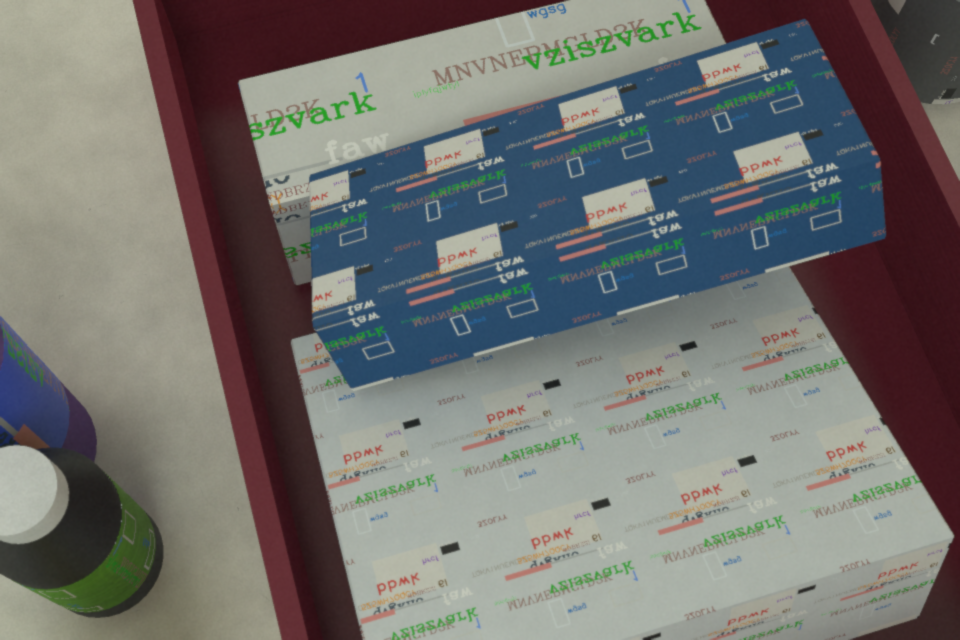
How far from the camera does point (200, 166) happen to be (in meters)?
0.530

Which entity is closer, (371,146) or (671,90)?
(671,90)

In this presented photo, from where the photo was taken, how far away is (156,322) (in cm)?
54.9

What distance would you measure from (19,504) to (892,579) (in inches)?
11.46

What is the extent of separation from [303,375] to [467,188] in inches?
3.72

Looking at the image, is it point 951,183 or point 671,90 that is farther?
point 951,183

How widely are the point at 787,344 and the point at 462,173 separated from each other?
0.137 m

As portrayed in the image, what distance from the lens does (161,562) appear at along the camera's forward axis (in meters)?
0.507

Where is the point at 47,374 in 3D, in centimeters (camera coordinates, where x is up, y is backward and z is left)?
(-2.1, -47.2, 16.5)

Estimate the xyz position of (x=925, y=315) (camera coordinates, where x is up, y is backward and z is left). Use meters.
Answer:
(0.002, -0.535, -0.192)

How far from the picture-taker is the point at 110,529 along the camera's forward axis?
0.436 m

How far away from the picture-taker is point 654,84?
46.7cm

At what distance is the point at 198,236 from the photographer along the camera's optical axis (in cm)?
48.2

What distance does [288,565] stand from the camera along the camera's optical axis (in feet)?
1.427

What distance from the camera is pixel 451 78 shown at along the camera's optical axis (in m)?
0.514

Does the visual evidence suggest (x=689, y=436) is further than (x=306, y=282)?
No

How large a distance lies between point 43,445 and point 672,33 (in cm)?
30.3
